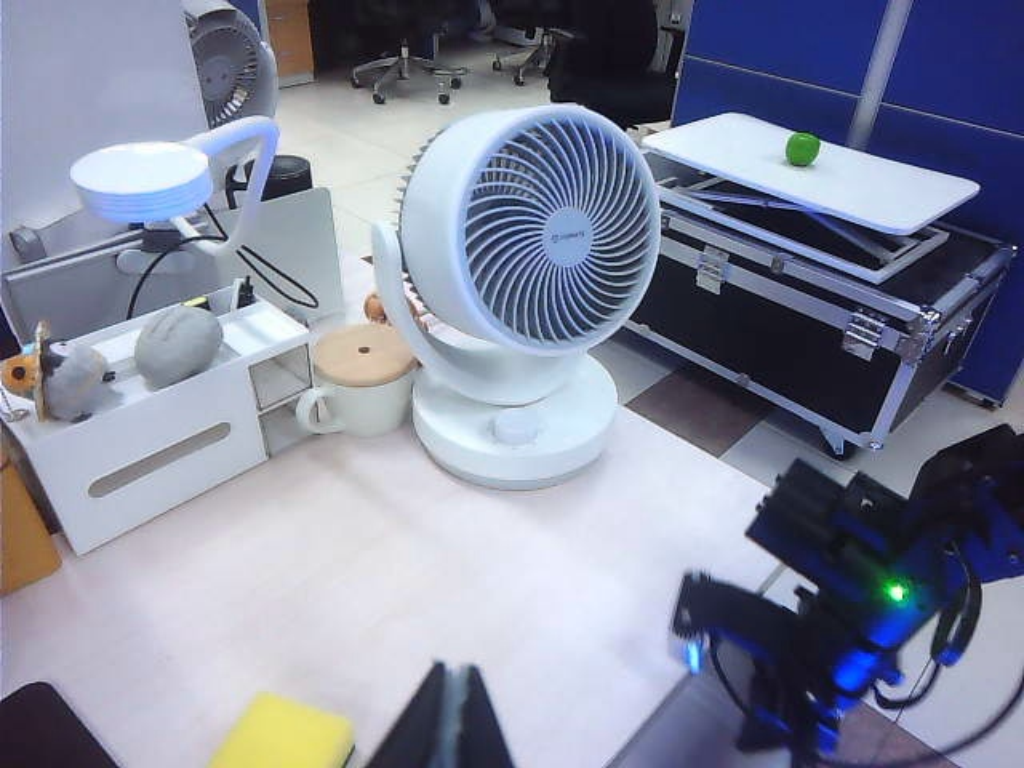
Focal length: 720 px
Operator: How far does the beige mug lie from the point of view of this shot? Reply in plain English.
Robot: 0.684 metres.
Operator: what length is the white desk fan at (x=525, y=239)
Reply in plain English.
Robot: 0.324 metres.
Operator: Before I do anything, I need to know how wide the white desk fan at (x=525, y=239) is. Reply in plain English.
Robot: 0.226 metres or so.
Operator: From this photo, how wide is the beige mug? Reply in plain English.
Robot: I'd say 0.090 metres.
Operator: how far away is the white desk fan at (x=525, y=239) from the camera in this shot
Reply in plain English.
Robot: Depth: 0.558 metres.
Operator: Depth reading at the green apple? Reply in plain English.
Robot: Maybe 1.819 metres.
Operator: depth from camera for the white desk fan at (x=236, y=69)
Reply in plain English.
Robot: Somewhere near 1.089 metres.
